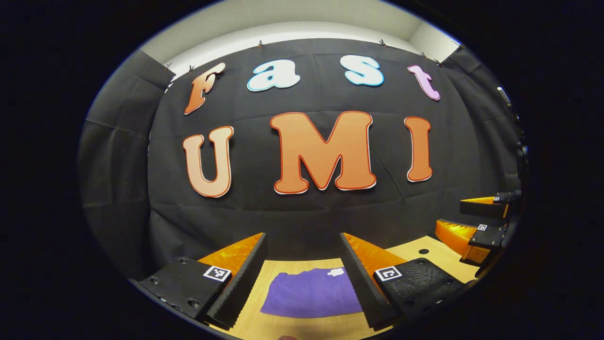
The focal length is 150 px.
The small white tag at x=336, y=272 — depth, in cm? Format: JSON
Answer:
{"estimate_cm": 46.5}
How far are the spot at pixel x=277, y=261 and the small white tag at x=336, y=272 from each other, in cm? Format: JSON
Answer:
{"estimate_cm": 29.3}
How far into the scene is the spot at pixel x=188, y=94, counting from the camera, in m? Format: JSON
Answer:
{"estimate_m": 0.539}
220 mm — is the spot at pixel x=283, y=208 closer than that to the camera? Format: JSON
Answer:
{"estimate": false}
